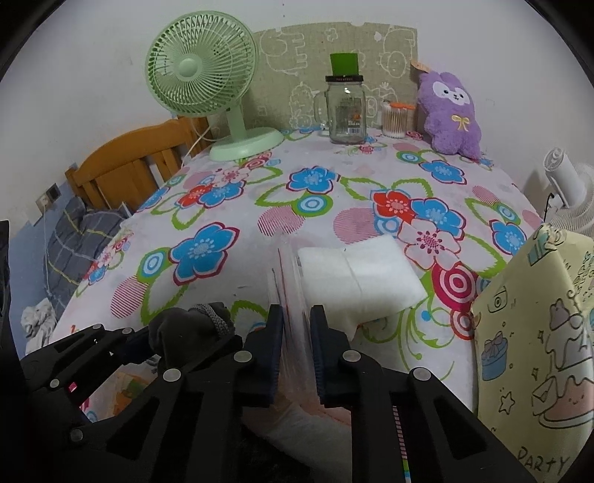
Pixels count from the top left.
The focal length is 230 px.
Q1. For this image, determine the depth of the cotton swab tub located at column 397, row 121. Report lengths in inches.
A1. ~15.3 inches

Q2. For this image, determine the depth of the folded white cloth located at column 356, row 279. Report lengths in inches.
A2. ~6.0 inches

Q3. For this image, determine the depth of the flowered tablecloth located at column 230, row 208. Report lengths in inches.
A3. ~11.4 inches

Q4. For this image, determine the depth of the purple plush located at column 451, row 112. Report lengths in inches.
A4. ~11.9 inches

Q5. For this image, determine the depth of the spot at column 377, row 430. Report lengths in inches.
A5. ~1.7 inches

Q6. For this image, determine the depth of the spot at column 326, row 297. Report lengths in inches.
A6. ~5.7 inches

